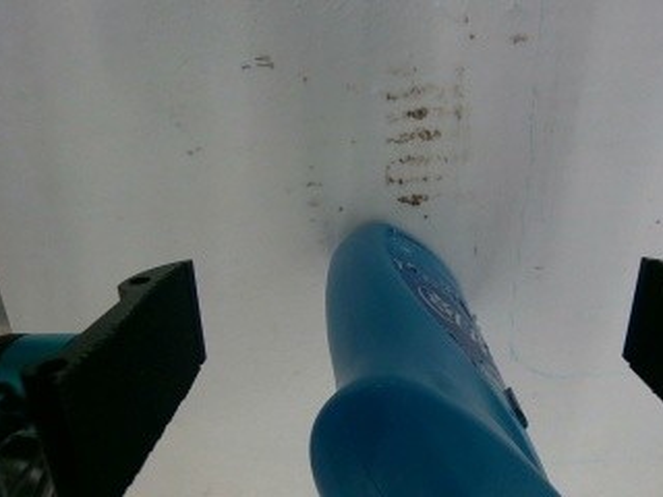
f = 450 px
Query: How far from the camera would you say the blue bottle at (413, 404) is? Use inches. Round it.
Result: 4
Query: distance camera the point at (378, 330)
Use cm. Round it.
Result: 14
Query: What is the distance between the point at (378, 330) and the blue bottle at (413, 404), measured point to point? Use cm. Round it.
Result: 3
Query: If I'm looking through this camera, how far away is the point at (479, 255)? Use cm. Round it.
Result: 25
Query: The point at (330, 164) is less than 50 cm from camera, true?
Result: yes
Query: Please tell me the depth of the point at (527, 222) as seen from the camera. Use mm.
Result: 246
